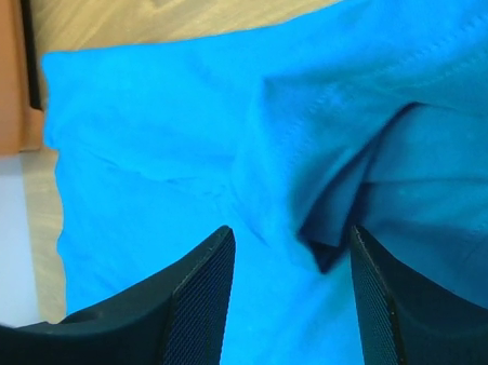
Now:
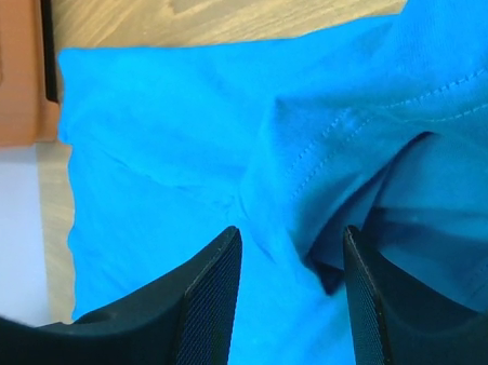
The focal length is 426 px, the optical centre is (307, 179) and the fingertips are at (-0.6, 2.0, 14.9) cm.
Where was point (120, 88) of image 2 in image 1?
[106, 87]
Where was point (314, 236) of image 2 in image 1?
[305, 213]
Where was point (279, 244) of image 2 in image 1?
[272, 226]
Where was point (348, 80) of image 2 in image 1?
[334, 55]
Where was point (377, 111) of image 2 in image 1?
[362, 83]
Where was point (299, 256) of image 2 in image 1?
[291, 236]
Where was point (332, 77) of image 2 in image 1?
[318, 54]
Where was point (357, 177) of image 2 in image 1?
[345, 150]
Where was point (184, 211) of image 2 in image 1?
[175, 204]
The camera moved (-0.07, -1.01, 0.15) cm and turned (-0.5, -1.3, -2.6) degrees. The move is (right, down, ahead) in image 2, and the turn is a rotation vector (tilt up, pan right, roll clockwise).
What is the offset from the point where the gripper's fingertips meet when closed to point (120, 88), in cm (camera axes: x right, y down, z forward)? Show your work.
Match in image 1: (106, 87)
Lens distortion: small, but the point shifts too little to triangulate reliably
Depth ≈ 35.0 cm
Right of the camera = (x - centre x) × depth / focal length = (120 - 307) × 35.0 / 426 = -15.4 cm
Down from the camera = (y - centre y) × depth / focal length = (88 - 179) × 35.0 / 426 = -7.5 cm
Offset = (right, down, depth) - fingertips = (-15.4, -7.5, 35.0) - (-0.6, 2.0, 14.9) = (-14.8, -9.5, 20.1) cm
Between the fingers? no
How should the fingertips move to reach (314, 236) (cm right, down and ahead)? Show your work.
Match in image 1: (305, 213)
Lens distortion: small
With the camera's turn undone = (305, 213) rotated by (0.5, 1.3, 2.6) degrees = (313, 209)
Disparity in y = 209 - 236 = -27 px
Pixels from centre = 209 - 179 = 30 px
Depth = (focal length × move down - pixels from centre × move ahead) / disparity = (426 × (-1.01) - 30 × 0.15) / (-27) = (-430.26 - 4.5) / (-27) = -434.76 / (-27) = 16.1 cm
Right of the camera = (x - centre x) × depth / focal length = (314 - 307) × 16.1 / 426 = 0.3 cm
Down from the camera = (y - centre y) × depth / focal length = (236 - 179) × 16.1 / 426 = 2.2 cm
Offset = (right, down, depth) - fingertips = (0.3, 2.2, 16.1) - (-0.6, 2.0, 14.9) = (0.9, 0.2, 1.2) cm
Between the fingers? maybe
